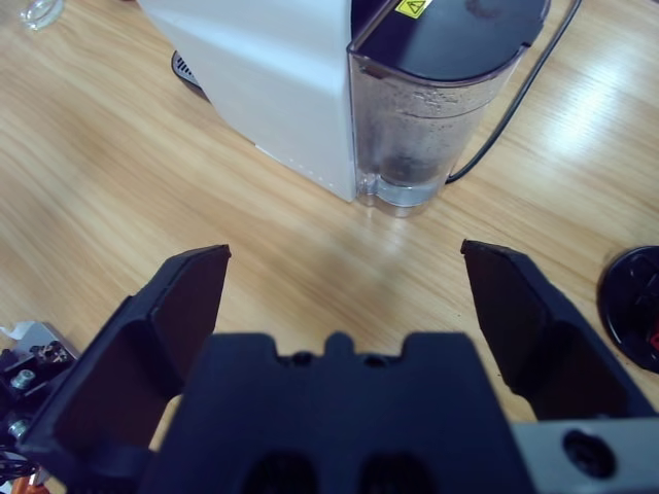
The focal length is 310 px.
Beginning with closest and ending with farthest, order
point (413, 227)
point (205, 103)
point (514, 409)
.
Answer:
point (514, 409) → point (413, 227) → point (205, 103)

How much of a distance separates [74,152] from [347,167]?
0.330m

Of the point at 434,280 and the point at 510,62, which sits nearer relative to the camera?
the point at 510,62

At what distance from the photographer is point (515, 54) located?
0.438 feet

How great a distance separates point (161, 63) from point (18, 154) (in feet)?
0.667

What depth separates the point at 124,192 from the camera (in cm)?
32.5

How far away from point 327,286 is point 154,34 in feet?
1.283

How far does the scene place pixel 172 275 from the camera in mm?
86

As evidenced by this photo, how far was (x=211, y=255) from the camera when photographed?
0.343 feet

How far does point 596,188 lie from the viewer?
0.938 feet

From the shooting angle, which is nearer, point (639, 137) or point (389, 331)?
point (389, 331)

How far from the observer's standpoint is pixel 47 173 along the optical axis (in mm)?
340

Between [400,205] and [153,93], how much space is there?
0.319 m

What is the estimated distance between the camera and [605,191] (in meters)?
0.284

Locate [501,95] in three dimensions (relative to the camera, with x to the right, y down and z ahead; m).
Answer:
(0.170, -0.174, 0.317)

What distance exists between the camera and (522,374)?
0.083 metres

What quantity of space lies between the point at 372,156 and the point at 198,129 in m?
0.229

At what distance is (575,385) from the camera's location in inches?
2.72

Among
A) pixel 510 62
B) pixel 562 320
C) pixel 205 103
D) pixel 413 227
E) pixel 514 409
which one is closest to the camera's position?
pixel 562 320

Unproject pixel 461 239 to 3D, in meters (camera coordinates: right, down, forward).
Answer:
(0.115, -0.021, 0.285)

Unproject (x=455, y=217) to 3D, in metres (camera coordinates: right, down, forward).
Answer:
(0.111, -0.042, 0.290)

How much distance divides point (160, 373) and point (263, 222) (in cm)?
23.6

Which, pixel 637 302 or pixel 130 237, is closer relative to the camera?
pixel 637 302
